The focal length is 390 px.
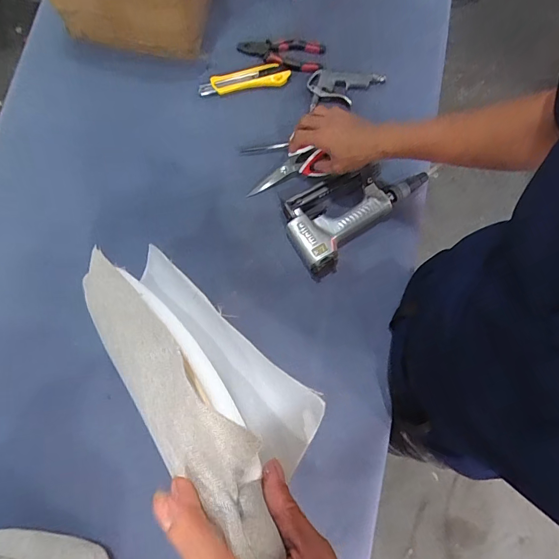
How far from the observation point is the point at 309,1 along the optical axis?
0.686 metres

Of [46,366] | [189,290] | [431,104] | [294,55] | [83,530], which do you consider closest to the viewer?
[189,290]

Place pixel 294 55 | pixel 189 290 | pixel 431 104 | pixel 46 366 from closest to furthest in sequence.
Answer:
pixel 189 290
pixel 46 366
pixel 294 55
pixel 431 104

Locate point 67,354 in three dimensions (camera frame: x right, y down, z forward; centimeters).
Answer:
(-33.3, 11.7, 61.0)

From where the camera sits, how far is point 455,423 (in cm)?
42.2

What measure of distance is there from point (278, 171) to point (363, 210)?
0.156m

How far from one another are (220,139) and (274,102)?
0.115m

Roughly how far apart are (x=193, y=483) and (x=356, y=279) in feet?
1.473

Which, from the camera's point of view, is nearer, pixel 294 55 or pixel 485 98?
pixel 294 55

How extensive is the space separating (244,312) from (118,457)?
290 mm

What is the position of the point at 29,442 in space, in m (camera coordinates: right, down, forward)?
(-0.379, 0.246, 0.588)

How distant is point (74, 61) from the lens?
2.155 feet

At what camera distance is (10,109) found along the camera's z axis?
0.669 metres

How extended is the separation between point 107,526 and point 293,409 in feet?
1.472

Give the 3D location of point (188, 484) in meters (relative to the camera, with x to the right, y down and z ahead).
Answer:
(-0.060, 0.134, 0.254)

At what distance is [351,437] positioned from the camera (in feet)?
1.993

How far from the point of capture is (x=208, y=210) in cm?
66.5

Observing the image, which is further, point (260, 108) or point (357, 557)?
point (260, 108)

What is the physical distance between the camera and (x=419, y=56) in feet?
2.460

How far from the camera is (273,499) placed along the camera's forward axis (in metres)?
0.249

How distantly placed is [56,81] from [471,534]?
5.398 ft

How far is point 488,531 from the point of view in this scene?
4.149 feet
